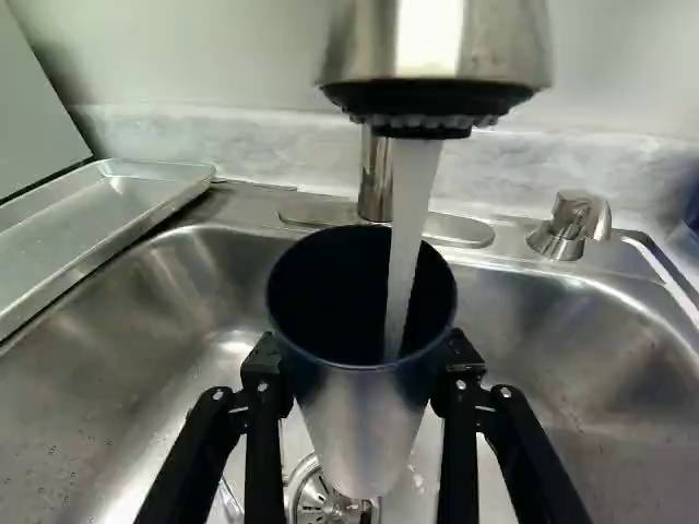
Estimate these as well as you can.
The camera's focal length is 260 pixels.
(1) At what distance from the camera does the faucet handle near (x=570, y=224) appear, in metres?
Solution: I'd say 0.250 metres.
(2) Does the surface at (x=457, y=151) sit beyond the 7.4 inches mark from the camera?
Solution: Yep
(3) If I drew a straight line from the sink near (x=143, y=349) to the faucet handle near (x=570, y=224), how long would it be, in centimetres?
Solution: Approximately 48.8 centimetres.
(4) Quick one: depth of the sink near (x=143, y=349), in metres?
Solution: 0.312 metres from the camera.
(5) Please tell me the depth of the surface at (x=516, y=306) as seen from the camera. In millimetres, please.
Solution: 285 millimetres.
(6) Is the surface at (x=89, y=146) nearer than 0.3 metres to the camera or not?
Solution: Nope
